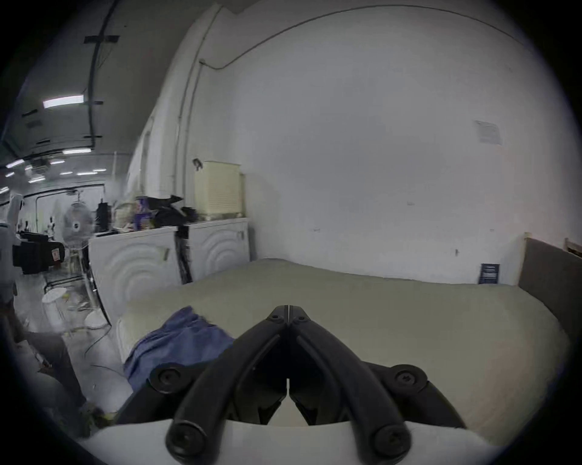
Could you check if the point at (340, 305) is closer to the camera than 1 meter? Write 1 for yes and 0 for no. 1
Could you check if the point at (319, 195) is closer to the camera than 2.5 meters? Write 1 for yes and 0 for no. 1
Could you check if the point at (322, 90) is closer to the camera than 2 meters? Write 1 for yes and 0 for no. 1
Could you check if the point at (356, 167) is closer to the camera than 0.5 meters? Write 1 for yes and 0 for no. 0
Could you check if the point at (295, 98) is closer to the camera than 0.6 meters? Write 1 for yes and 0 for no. 0
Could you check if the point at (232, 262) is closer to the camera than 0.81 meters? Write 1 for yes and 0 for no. 0
